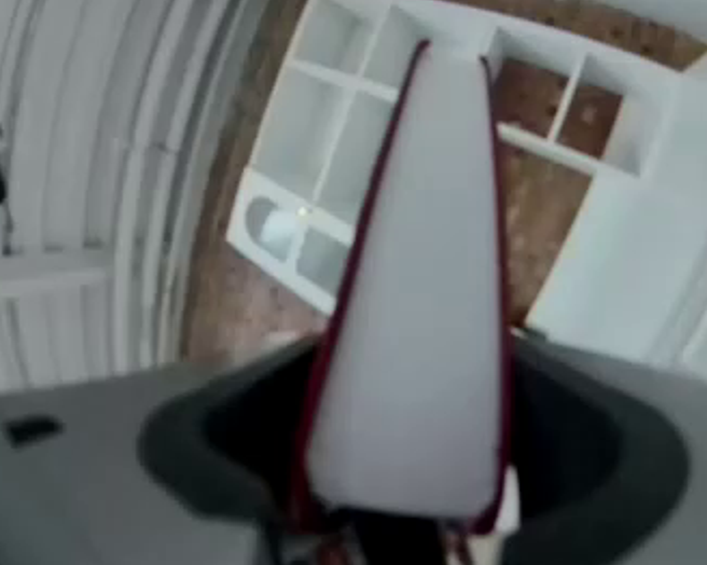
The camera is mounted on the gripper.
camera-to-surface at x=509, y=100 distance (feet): 3
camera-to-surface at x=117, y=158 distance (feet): 5
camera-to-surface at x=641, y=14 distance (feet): 2
